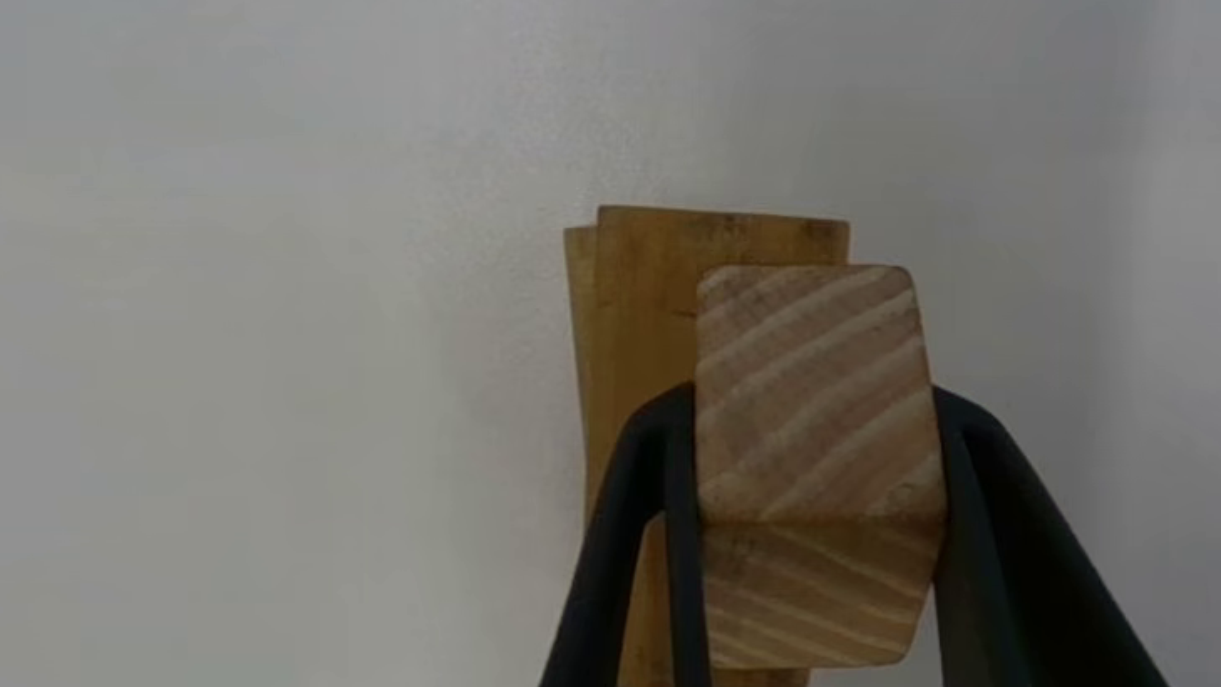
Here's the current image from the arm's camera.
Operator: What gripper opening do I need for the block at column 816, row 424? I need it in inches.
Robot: 1.0 in
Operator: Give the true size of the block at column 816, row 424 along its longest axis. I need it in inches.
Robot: 1.8 in
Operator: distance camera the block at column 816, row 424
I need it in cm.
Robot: 11.1 cm
